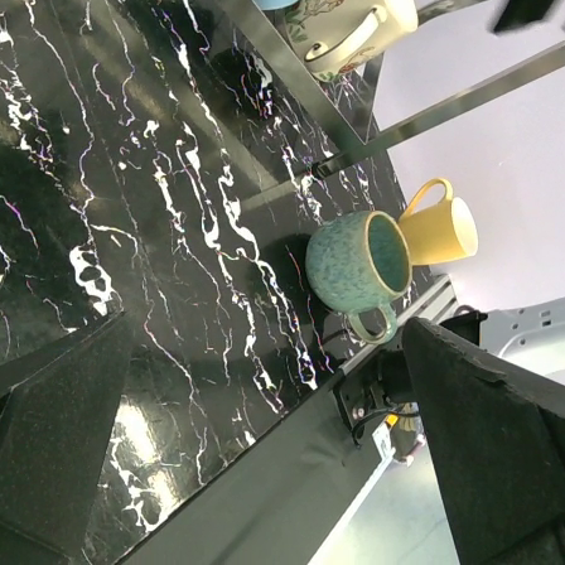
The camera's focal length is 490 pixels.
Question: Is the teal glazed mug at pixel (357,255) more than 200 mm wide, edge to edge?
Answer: no

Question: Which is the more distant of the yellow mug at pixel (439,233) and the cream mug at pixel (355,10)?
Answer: yellow mug

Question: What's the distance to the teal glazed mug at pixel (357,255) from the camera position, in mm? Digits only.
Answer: 485

